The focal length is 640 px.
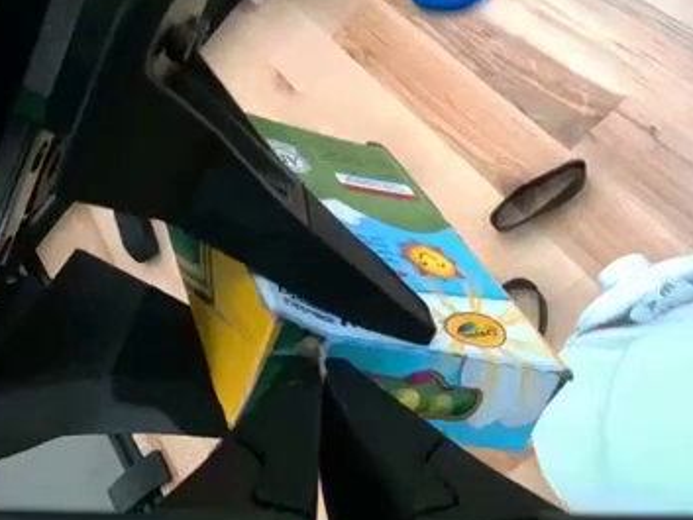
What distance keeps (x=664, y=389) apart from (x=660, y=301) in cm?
8.3

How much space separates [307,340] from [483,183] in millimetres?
321

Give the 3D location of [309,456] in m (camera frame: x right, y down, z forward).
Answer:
(-0.004, 0.021, 0.069)

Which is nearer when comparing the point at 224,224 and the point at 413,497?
the point at 413,497

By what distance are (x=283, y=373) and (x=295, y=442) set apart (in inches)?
0.97

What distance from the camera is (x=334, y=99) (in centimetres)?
47.0

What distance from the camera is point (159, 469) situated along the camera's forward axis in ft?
1.50

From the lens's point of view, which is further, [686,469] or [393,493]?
[686,469]

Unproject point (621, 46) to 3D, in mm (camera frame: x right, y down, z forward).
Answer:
(156, -123, 395)

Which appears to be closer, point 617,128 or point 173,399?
point 173,399

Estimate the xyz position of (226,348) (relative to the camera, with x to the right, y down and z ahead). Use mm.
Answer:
(-23, 17, 118)

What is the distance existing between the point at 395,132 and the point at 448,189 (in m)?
0.06

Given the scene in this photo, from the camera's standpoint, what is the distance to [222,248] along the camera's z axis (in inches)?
4.18

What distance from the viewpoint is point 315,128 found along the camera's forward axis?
471 mm

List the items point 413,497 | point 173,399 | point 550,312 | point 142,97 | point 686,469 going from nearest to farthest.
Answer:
point 413,497 < point 142,97 < point 173,399 < point 686,469 < point 550,312

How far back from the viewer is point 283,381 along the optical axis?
9.3cm

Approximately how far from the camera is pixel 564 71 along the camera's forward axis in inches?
15.98

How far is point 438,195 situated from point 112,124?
0.34 m

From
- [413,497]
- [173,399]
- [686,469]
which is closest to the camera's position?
[413,497]

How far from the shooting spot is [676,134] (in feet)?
1.23

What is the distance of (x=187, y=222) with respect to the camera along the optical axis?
0.338ft

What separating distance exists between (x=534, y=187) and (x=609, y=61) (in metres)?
0.09

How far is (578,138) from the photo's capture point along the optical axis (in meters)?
0.39
